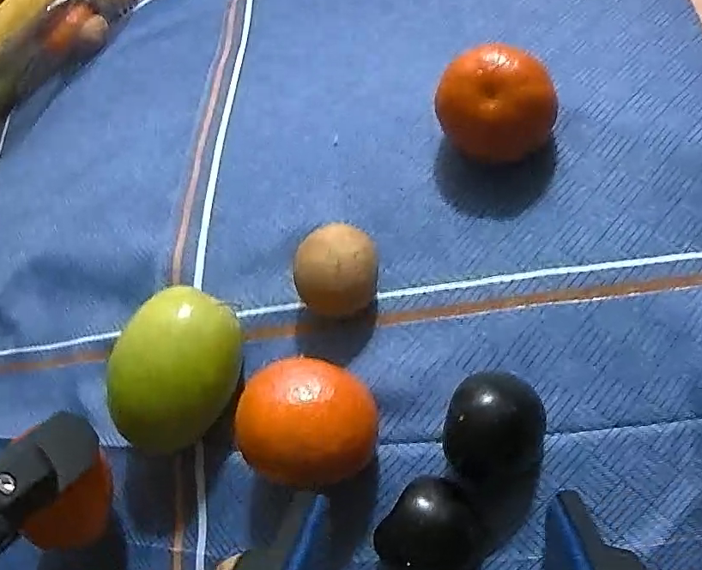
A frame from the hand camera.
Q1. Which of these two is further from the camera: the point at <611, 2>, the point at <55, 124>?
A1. the point at <55, 124>

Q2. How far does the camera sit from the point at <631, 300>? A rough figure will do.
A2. 13 centimetres

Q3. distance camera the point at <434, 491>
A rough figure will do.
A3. 12 centimetres

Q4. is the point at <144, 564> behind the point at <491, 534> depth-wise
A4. yes

